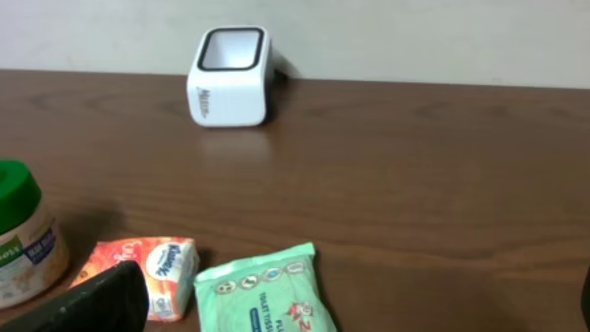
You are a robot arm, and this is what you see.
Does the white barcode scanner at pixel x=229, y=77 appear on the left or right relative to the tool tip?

Left

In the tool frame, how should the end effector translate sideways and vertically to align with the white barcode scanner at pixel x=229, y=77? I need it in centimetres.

Left: 14.8 centimetres / down: 6.1 centimetres

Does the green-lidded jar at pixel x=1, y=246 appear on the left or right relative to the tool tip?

Left

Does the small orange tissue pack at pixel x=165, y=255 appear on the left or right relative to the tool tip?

Left

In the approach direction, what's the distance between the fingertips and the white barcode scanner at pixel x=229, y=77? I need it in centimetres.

Approx. 39.1 centimetres

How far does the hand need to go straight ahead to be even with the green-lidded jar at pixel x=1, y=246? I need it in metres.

Approx. 0.145 metres

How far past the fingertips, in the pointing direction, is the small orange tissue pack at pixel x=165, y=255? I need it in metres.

Approx. 0.157 metres

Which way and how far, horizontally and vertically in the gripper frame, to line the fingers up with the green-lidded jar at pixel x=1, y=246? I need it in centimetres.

Left: 22.7 centimetres / down: 10.0 centimetres

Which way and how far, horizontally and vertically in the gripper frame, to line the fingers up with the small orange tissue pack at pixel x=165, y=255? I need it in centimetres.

Left: 13.1 centimetres / down: 11.7 centimetres

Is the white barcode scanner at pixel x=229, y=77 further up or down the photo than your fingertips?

Up

